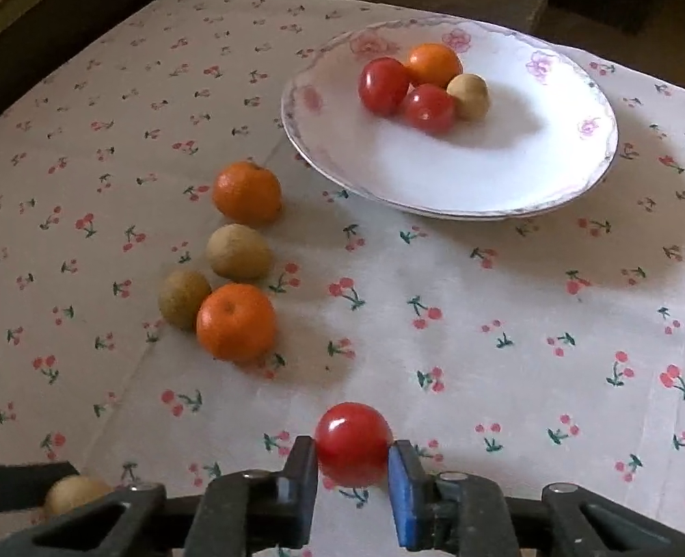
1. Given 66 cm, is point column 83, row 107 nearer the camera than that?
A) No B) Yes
B)
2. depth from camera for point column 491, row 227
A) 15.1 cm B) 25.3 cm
B)
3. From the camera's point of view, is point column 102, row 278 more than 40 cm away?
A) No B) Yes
A)
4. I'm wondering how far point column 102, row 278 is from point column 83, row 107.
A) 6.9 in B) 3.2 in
A)
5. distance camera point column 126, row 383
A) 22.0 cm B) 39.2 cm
A)
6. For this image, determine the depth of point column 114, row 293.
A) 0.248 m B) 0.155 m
A)
